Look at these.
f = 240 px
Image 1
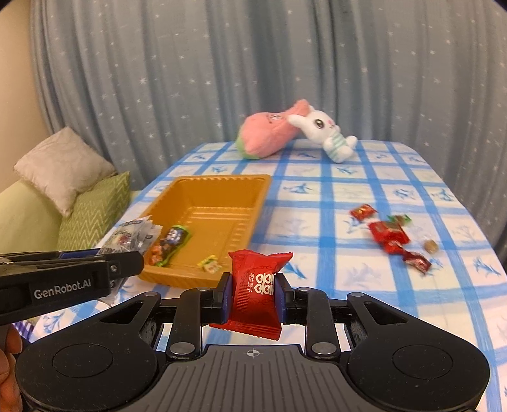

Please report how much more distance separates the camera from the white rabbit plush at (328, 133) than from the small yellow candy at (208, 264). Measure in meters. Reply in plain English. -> About 0.243 m further away.
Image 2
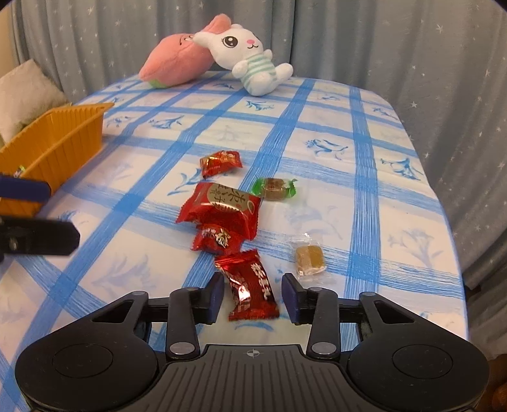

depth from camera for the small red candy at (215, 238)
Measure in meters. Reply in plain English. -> About 0.179 m from the camera.
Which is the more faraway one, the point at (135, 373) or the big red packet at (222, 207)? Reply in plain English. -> The big red packet at (222, 207), by depth.
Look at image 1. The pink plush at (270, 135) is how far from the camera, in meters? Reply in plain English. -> About 0.649 m from the camera.
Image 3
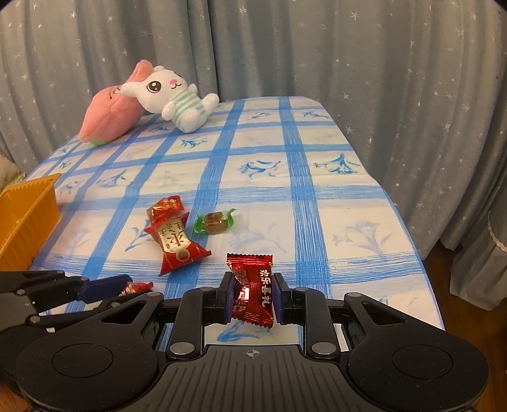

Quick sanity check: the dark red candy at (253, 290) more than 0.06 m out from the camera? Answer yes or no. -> Yes.
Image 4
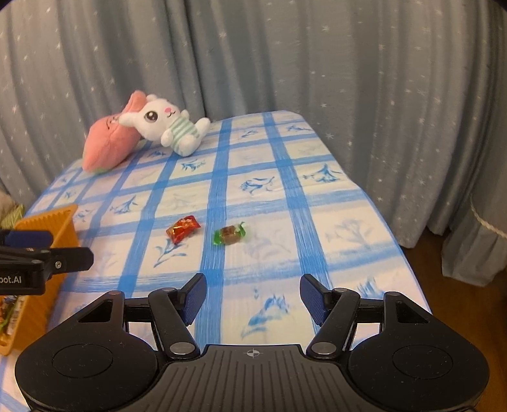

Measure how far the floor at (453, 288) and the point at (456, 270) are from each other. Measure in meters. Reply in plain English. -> I'd say 0.095 m.
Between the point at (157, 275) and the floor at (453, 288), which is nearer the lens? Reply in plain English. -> I'd say the point at (157, 275).
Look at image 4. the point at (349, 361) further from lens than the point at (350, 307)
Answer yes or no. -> No.
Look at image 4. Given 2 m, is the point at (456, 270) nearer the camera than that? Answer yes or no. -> Yes.
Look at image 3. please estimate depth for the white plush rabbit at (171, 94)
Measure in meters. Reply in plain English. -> The camera is 0.418 m from the white plush rabbit at (171, 94).
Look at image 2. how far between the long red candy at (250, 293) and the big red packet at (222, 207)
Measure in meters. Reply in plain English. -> Somewhere around 0.070 m.
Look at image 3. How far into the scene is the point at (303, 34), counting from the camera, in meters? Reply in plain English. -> It's 0.554 m away.
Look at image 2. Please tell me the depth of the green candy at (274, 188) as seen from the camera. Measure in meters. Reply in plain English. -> The camera is 0.227 m from the green candy at (274, 188).
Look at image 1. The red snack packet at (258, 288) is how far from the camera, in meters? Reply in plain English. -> That's 0.131 m.
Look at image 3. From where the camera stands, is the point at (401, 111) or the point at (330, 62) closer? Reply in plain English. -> Should be the point at (330, 62).
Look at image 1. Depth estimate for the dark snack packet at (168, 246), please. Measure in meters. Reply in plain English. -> 0.392 m, roughly.
